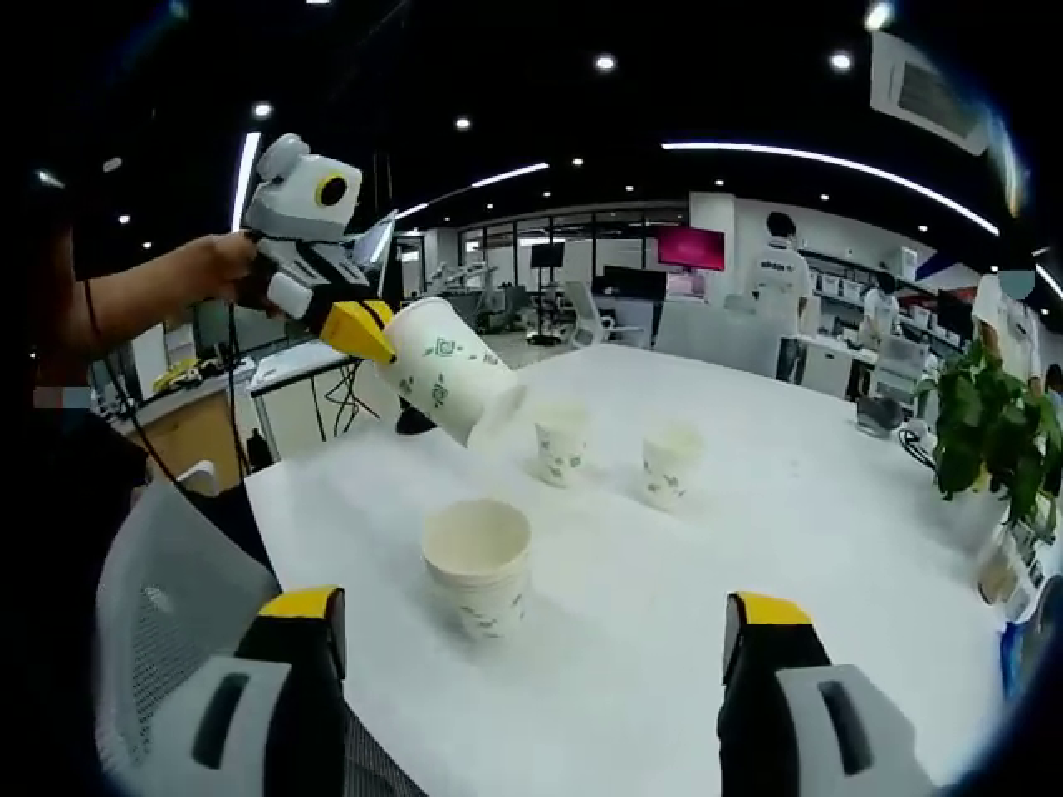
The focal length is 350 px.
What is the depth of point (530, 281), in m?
5.54
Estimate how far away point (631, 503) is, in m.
0.41
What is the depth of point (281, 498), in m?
0.40
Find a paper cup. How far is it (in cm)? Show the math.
Position in the image: (444, 372)
Opposite edges: (414, 404), (480, 339)
Span in the image = √((480 − 414)² + (404 − 339)²) = 93 px
Physical span ≈ 5.6 cm
Depth = focal length × physical span ÷ span in the image = 350 × 5.6 ÷ 93 = 21.1 cm
